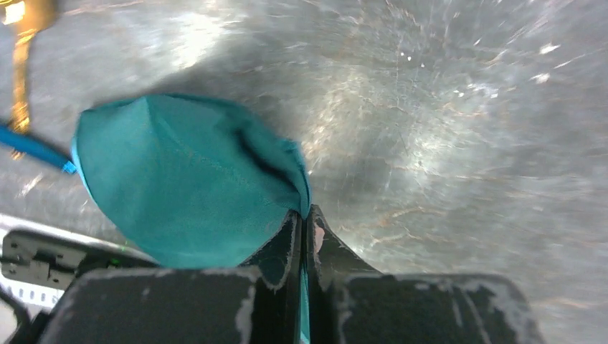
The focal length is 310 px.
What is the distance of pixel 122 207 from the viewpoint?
0.846 ft

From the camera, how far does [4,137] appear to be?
0.812ft

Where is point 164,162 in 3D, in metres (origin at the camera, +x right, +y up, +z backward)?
(-0.115, 0.009, -0.247)

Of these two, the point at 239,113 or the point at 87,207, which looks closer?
the point at 239,113

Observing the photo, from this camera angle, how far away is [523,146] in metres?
0.30

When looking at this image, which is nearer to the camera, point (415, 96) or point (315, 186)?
point (415, 96)

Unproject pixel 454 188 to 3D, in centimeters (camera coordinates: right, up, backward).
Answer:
(15.2, -1.6, -32.4)

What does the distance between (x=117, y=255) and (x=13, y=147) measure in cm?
14.2

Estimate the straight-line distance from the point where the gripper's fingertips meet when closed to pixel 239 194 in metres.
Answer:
0.12

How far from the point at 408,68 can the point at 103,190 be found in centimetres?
26.9

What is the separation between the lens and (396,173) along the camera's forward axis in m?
0.31

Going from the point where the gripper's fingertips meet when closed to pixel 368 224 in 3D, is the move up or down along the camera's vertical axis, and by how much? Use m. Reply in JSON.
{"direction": "down", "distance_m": 0.038}

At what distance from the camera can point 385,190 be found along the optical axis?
31.9 centimetres

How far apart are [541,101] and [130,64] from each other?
1.151 ft

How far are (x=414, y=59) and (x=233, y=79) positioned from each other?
0.482ft

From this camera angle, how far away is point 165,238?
0.27 metres

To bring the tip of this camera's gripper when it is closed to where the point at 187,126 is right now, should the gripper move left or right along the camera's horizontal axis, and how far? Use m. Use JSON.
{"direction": "left", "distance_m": 0.091}

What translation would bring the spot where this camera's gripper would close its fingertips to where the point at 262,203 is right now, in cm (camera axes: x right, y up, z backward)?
(-3.7, -0.7, -10.6)

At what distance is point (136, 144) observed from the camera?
9.50 inches

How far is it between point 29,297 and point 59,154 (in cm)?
20.2

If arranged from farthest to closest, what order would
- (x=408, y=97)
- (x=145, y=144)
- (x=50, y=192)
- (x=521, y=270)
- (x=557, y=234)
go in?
(x=521, y=270) > (x=557, y=234) > (x=50, y=192) > (x=408, y=97) > (x=145, y=144)

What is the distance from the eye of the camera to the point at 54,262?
1.056 ft

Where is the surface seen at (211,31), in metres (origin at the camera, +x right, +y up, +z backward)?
(-0.071, 0.104, -0.227)

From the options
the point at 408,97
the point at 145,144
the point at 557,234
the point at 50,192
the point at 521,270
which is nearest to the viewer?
the point at 145,144

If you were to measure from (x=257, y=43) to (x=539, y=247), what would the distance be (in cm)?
41.1

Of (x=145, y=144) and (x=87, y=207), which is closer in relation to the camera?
(x=145, y=144)

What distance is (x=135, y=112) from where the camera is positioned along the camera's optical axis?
0.771 feet
